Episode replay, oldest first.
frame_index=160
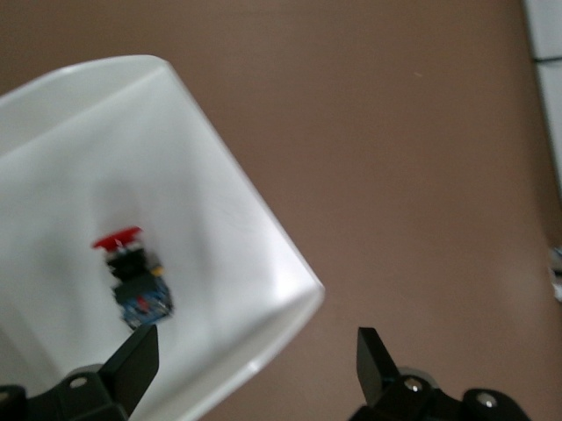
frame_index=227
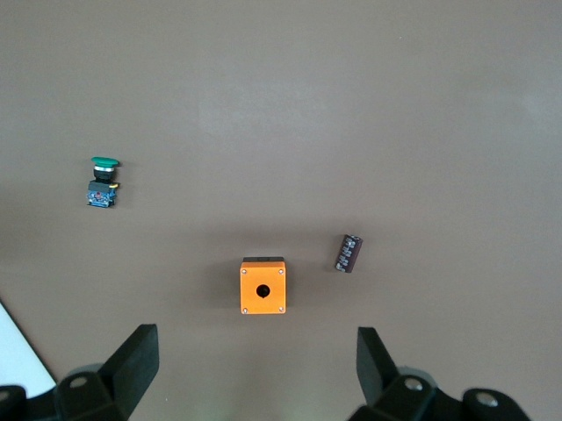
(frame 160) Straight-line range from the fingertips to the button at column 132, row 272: 0.173m.
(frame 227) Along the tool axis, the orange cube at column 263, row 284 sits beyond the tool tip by 0.371m.
